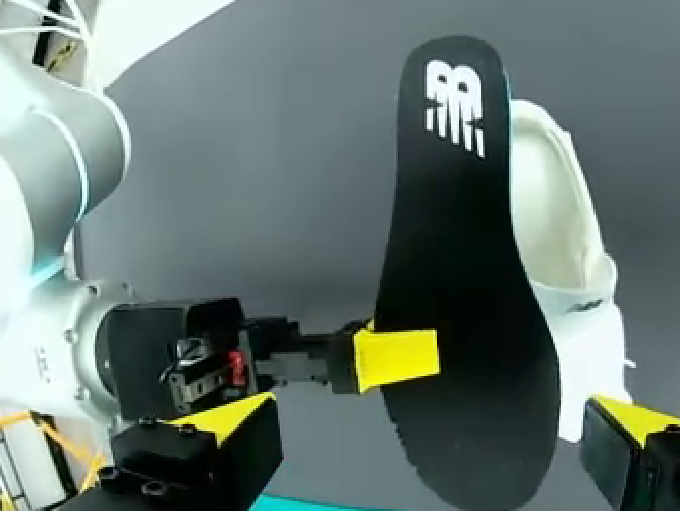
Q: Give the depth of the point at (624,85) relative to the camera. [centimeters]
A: 31.5 cm.
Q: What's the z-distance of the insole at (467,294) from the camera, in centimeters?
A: 19.2 cm.
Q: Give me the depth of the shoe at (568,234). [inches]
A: 11.2 in.
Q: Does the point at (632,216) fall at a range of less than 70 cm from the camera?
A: Yes.
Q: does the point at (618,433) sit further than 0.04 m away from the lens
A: Yes.
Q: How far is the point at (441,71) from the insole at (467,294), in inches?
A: 4.7 in.
